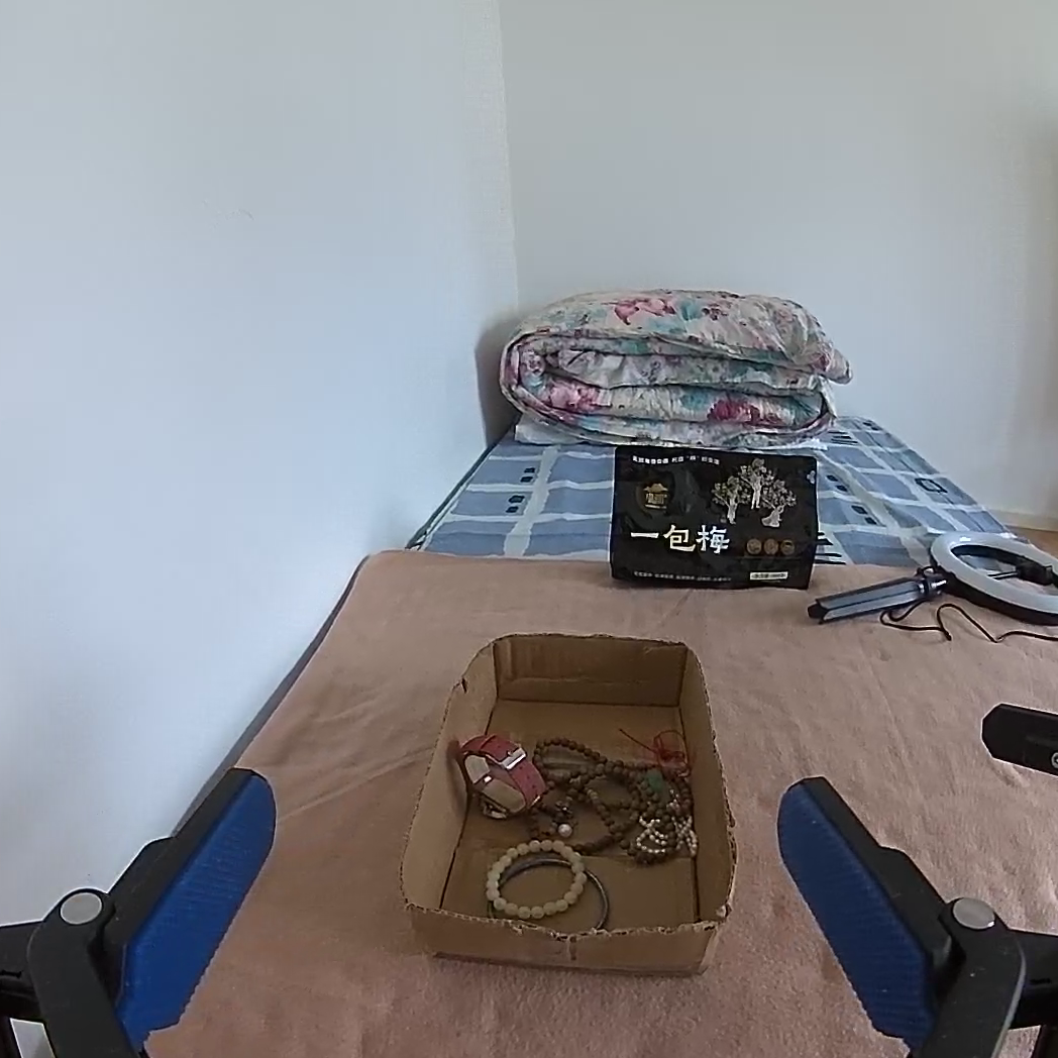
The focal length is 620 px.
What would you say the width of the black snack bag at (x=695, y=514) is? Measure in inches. 5.8 inches
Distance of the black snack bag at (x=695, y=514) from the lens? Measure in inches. 25.9 inches
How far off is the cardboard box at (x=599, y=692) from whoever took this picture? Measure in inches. 19.9 inches
